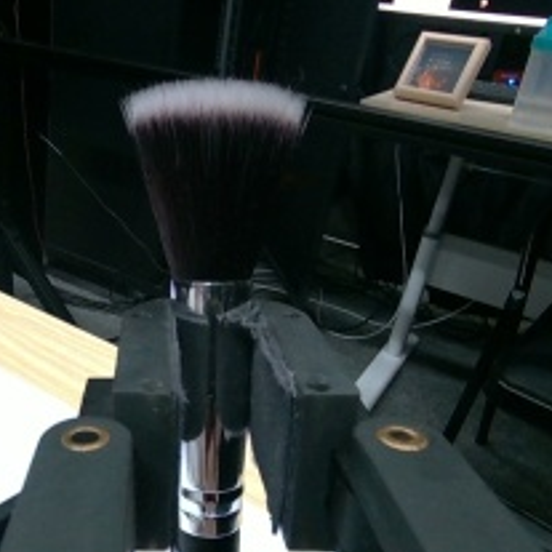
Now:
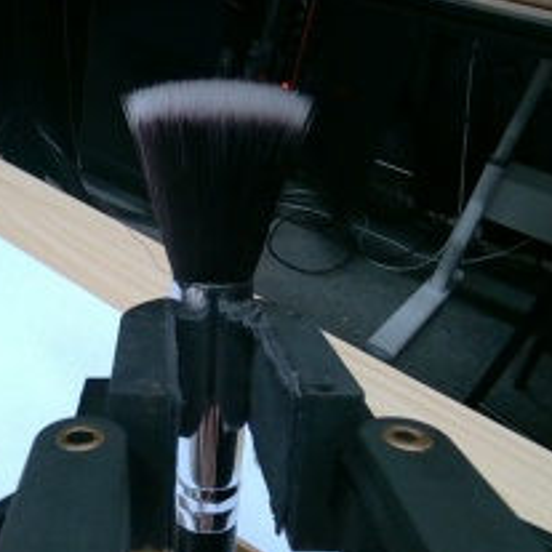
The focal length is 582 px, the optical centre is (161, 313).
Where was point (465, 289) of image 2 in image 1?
[420, 352]
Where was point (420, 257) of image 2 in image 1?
[374, 324]
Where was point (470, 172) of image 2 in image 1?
[410, 243]
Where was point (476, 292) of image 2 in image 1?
[430, 353]
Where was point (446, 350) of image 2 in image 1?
[410, 412]
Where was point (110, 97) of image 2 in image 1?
[70, 196]
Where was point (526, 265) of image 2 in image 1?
[473, 324]
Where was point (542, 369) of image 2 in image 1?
[501, 423]
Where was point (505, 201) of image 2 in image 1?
[443, 268]
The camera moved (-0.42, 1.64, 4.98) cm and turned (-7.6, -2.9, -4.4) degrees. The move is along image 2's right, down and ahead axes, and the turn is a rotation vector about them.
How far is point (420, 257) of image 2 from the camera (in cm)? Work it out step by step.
Match in image 1: (374, 324)
Lens distortion: small
Corrected for the turn = (374, 324) rotated by (7.6, 2.9, 4.4) degrees = (411, 264)
Disparity in x = 411 - 420 = -9 px, too small to triangulate
Estimated depth ≈ 174.4 cm
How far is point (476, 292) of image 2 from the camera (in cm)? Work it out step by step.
Match in image 1: (430, 353)
Lens distortion: small
Corrected for the turn = (430, 353) rotated by (7.6, 2.9, 4.4) degrees = (465, 298)
Disparity in x = 465 - 476 = -11 px
Pixels from centre = 465 - 161 = 304 px
Depth = (focal length × move right - pixels from centre × move ahead) / disparity = (582 × (-0.42) - 304 × 4.98) / (-11) = (-244.44 - 1513.92) / (-11) = -1758.36 / (-11) = 159.9 cm
